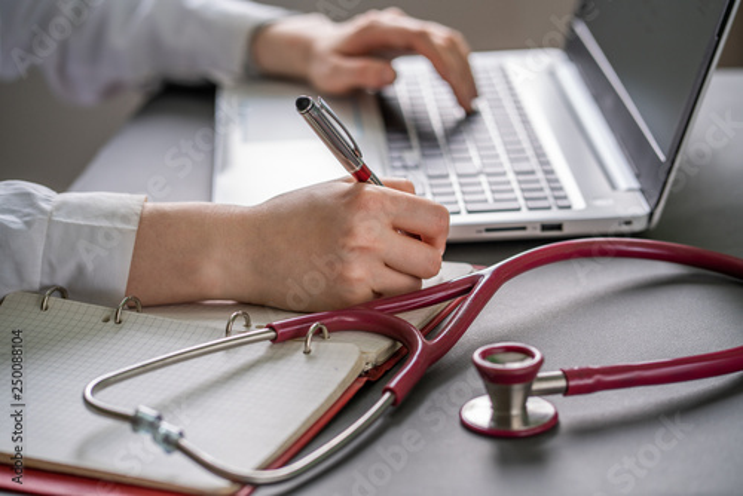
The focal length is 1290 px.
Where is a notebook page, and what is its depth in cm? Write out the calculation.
Location: (274, 315)
Opposite edges: (149, 312), (443, 306)
Apparent size = sqrt((443 - 149)^2 + (312 - 306)^2) = 294 px
Real size ≈ 14.8 cm
Depth = focal length * real size / apparent size = 1290 * 14.8 / 294 = 64.9 cm
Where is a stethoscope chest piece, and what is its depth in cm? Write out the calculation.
Location: (508, 394)
Opposite edges: (505, 343), (511, 437)
Apparent size = sqrt((511 - 505)^2 + (437 - 343)^2) = 94 px
Real size ≈ 4.1 cm
Depth = focal length * real size / apparent size = 1290 * 4.1 / 94 = 56.3 cm
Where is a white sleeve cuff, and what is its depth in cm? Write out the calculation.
Location: (91, 245)
Opposite edges: (76, 299), (106, 193)
Apparent size = sqrt((106 - 76)^2 + (299 - 193)^2) = 110 px
Real size ≈ 5.7 cm
Depth = focal length * real size / apparent size = 1290 * 5.7 / 110 = 66.8 cm
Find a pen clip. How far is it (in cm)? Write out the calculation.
Location: (341, 126)
Opposite edges: (318, 97), (360, 158)
Apparent size = sqrt((360 - 318)^2 + (158 - 97)^2) = 74 px
Real size ≈ 3.6 cm
Depth = focal length * real size / apparent size = 1290 * 3.6 / 74 = 62.8 cm
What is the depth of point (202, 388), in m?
0.58
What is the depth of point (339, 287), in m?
0.65
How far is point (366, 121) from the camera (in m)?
0.91
